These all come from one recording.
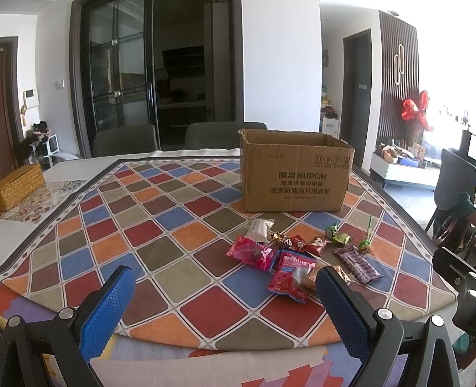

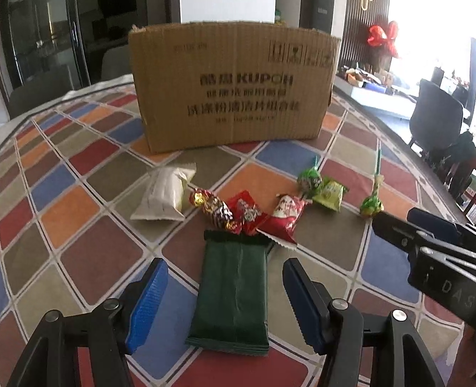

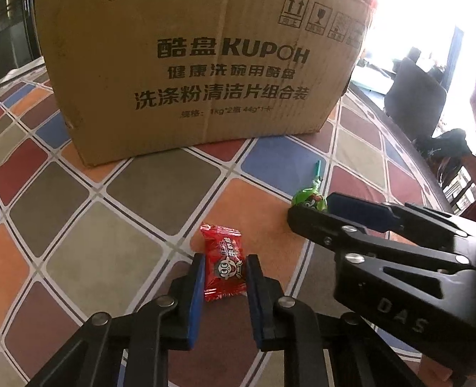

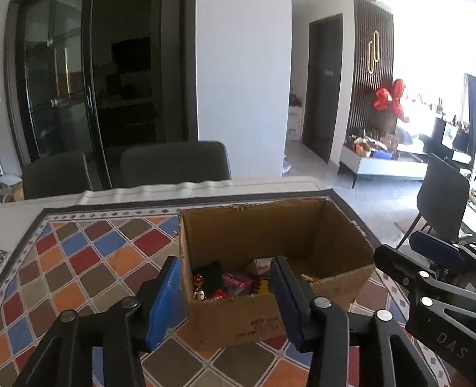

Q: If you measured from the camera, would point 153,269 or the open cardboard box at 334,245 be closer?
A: The open cardboard box at 334,245
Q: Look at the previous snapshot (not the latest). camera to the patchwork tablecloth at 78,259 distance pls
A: 0.11 m
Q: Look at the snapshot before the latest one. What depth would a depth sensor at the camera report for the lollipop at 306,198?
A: 0.14 m
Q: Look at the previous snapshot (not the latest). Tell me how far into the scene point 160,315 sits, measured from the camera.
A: 0.07 m
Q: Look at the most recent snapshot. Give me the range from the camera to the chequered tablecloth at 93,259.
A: 0.38 m
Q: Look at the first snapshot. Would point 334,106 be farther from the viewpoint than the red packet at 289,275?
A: Yes
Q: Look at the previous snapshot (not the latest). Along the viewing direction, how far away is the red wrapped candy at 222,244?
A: 0.12 m
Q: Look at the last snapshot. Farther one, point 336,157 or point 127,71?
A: Point 336,157
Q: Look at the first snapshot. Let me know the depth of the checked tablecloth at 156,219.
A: 0.44 m
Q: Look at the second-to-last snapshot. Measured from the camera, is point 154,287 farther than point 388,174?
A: No
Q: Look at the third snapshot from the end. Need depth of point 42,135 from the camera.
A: 0.32 m
